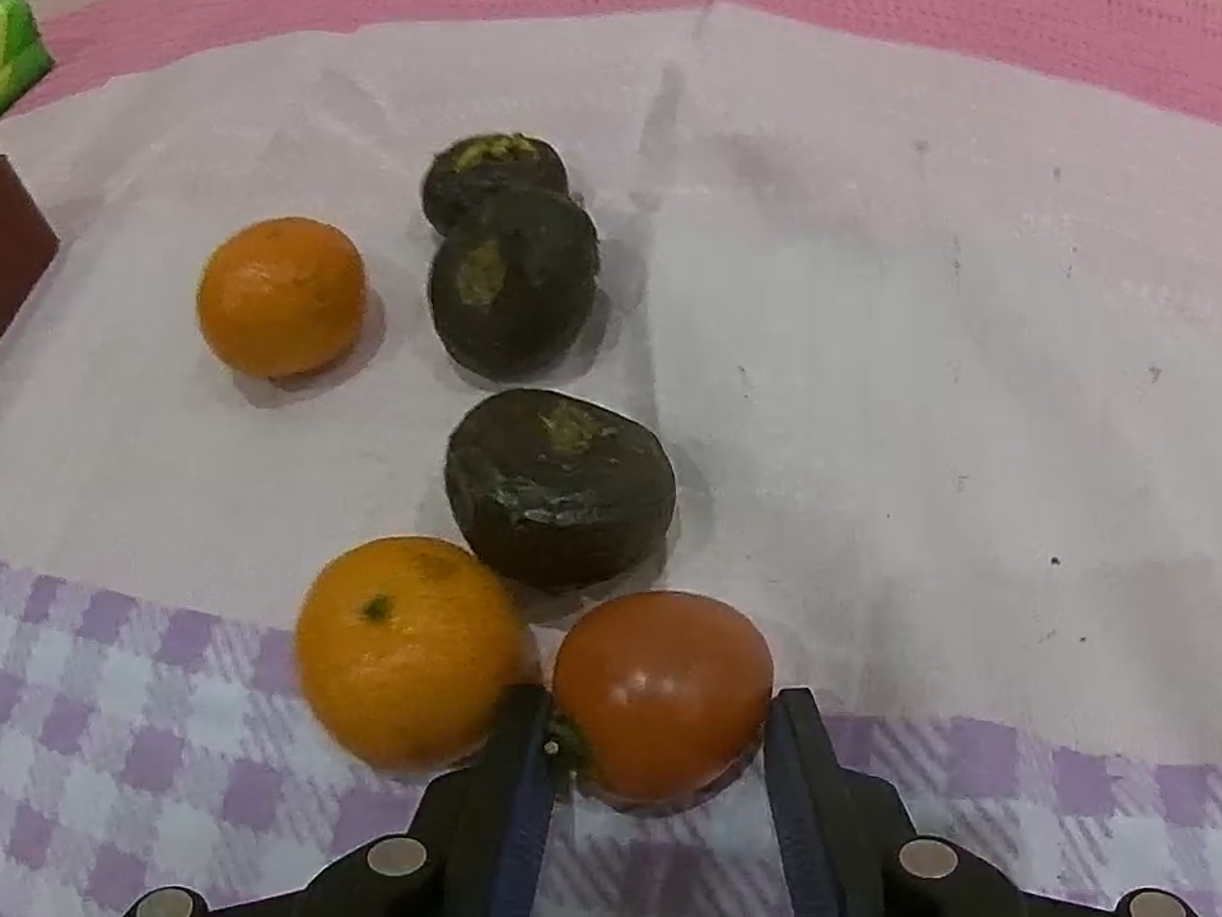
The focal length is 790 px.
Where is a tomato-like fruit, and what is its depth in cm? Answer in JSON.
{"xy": [661, 692], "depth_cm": 10.5}
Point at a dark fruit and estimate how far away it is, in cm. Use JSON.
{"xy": [559, 485], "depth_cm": 12.4}
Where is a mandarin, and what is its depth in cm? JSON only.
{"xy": [410, 651], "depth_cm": 11.0}
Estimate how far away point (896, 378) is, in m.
0.16
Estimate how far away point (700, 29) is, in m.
0.24
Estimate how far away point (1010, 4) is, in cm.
25.9
